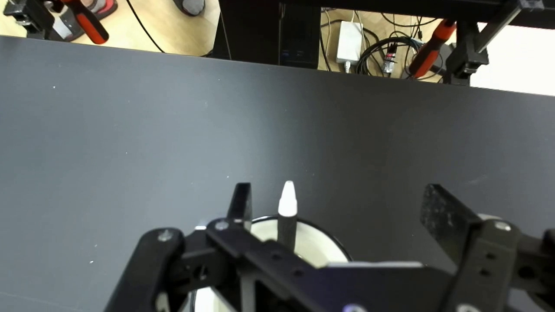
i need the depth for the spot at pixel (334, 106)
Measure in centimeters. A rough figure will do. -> 32
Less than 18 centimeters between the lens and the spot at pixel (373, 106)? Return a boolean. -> false
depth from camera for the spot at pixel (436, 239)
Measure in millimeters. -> 146
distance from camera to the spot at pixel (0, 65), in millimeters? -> 331
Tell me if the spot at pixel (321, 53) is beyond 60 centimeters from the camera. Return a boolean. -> true
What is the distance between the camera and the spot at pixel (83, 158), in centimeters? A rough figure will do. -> 30
